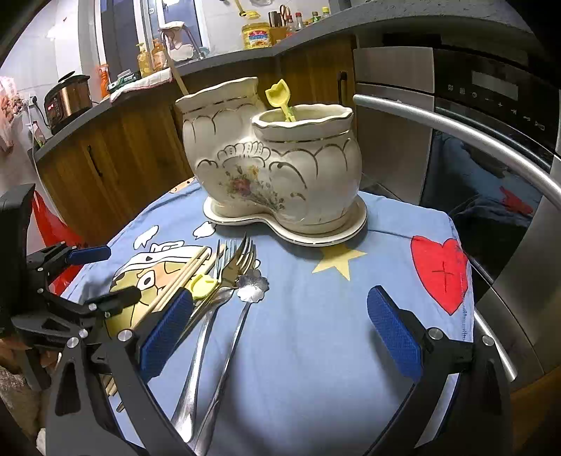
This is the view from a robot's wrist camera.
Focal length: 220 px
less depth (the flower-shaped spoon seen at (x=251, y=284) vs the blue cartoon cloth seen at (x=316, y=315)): blue cartoon cloth
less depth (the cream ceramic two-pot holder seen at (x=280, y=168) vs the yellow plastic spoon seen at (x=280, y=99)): cream ceramic two-pot holder
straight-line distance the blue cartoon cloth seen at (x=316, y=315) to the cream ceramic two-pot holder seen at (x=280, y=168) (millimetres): 108
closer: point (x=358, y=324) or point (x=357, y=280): point (x=358, y=324)
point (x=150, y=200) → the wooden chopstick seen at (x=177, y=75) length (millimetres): 788
